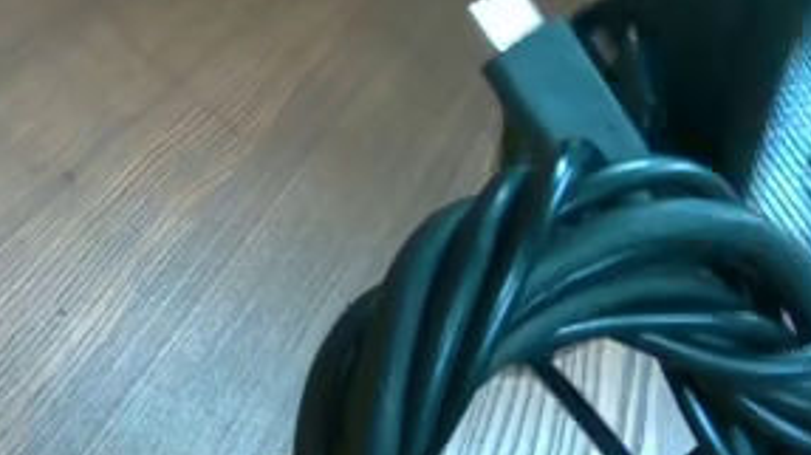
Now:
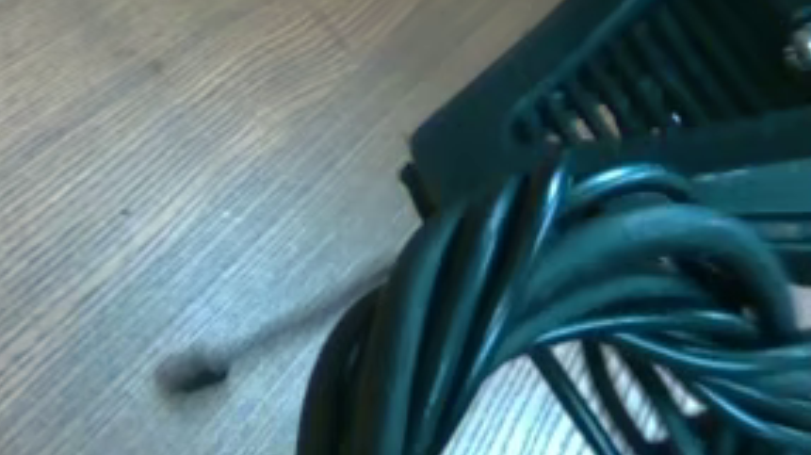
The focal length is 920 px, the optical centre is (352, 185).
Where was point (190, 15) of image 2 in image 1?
[94, 125]
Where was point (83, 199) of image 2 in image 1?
[21, 305]
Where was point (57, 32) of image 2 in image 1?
out of view
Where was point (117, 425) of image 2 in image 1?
out of view
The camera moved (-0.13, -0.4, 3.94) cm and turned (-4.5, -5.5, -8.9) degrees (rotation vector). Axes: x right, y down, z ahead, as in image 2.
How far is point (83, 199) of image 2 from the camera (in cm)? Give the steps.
In image 1: (21, 305)
Lens distortion: small
With the camera's turn undone = (21, 305) rotated by (4.5, 5.5, 8.9) degrees = (110, 186)
Parallax in x = 110 - 83 = 27 px
Pixels from centre = 110 - 352 = -242 px
Depth = (focal length * move right - pixels from centre * move ahead) / parallax = (920 * (-0.13) - (-242) * 3.94) / 27 = (-119.6 - (-953.48)) / 27 = 833.88 / 27 = 30.9 cm
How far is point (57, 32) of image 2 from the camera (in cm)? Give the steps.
In image 1: out of view, so can't triangulate
Depth by eye: about 32.8 cm
